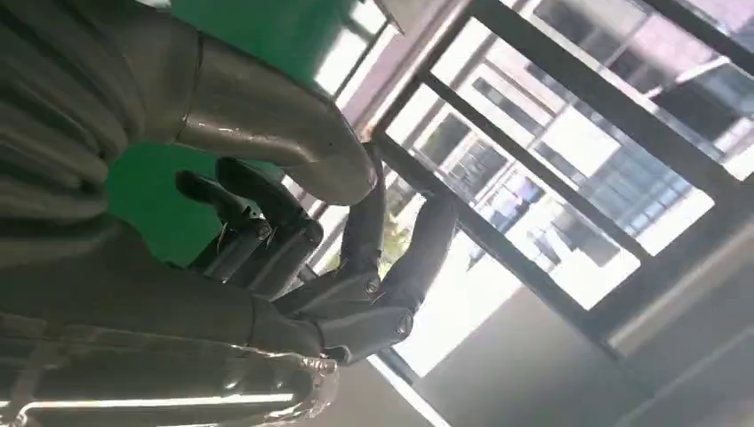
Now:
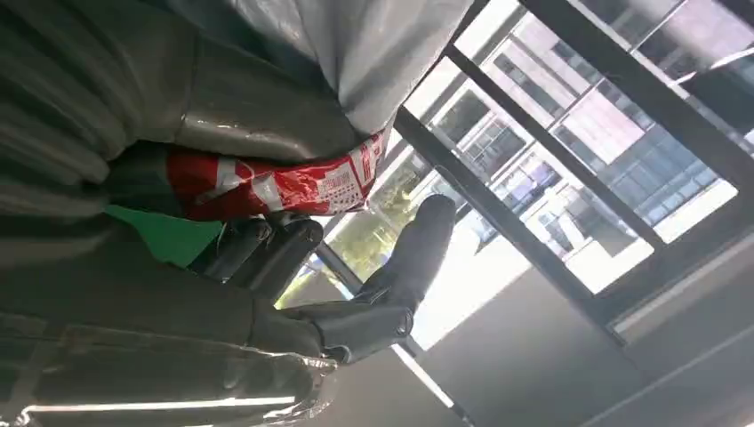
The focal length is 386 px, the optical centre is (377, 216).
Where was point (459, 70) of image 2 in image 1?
[437, 96]
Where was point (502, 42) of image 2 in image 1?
[477, 66]
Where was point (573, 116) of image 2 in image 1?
[551, 133]
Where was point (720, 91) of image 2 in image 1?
[687, 103]
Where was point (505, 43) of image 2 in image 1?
[479, 67]
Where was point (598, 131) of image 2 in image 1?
[576, 146]
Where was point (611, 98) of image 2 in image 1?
[586, 114]
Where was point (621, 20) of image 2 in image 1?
[589, 40]
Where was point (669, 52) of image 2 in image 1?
[636, 69]
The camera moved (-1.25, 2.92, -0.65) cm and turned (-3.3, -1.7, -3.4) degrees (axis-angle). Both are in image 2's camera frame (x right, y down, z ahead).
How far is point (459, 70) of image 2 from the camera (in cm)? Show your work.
Match in image 1: (437, 96)
Lens distortion: small
With the camera's turn undone = (437, 96) rotated by (3.3, 1.7, 3.4) degrees = (458, 75)
Disparity in y = 75 - 70 = 5 px, too small to triangulate
Estimated depth: about 284.4 cm
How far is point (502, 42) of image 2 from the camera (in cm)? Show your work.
Match in image 1: (477, 66)
Lens distortion: small
With the camera's turn undone = (477, 66) rotated by (3.3, 1.7, 3.4) degrees = (502, 45)
Disparity in y = 45 - 42 = 3 px, too small to triangulate
Estimated depth: about 275.1 cm
